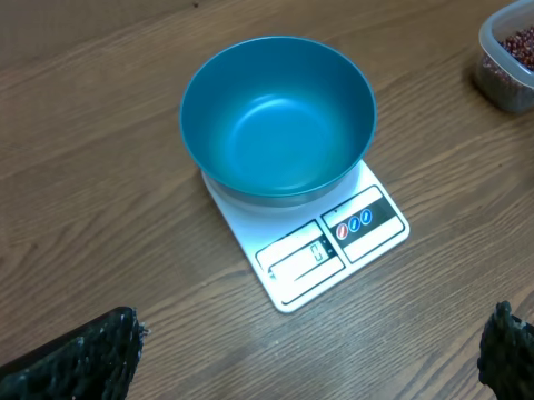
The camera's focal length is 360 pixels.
1. In the direction the gripper is pointing, how far off is the blue bowl @ x=277, y=123 in m?
Approx. 0.300 m.
2. In the direction the gripper is pointing, how far off is the scale @ x=327, y=250 in m?
Approx. 0.218 m.
3. How far left or right should I steer the arm to line up with the blue bowl @ x=277, y=123 in m?
Maybe 0.041 m left.
4. Left or right of the claw is the scale @ x=327, y=250?
Going by the photo, right.
